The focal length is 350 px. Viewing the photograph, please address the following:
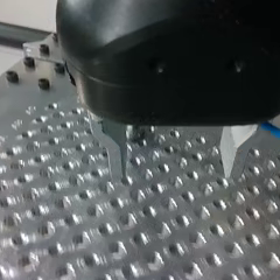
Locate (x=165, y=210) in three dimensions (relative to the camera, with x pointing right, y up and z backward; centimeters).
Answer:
(1.5, -4.2, -21.0)

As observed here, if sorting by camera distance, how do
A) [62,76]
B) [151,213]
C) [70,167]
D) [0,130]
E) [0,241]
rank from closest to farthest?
1. [0,241]
2. [151,213]
3. [70,167]
4. [0,130]
5. [62,76]

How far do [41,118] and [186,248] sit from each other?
0.493 ft

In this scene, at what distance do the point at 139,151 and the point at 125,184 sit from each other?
1.38 inches

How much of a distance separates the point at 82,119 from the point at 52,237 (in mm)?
110

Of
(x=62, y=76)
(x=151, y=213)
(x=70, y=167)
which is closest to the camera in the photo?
(x=151, y=213)

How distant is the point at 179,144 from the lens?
0.261m

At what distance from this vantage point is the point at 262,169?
0.245 metres

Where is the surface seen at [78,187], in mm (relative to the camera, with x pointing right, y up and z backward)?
(-38, -29, -219)

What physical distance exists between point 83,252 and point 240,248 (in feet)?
0.279

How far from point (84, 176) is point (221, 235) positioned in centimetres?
9.1

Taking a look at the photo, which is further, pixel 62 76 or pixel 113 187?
pixel 62 76

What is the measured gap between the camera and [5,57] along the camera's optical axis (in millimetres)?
1794

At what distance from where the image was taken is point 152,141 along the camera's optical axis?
0.854 feet

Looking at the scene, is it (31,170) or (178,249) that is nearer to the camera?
(178,249)

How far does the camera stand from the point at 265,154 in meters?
0.259

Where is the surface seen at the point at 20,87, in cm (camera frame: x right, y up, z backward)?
(-10.1, 4.4, -30.3)

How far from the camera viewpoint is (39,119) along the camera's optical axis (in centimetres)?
27.3

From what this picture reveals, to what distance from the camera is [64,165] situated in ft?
0.770

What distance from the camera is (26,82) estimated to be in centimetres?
31.2

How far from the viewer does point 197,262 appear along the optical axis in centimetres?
18.3

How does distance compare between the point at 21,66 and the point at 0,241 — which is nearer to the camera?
the point at 0,241

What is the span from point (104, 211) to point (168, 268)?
5.0 cm
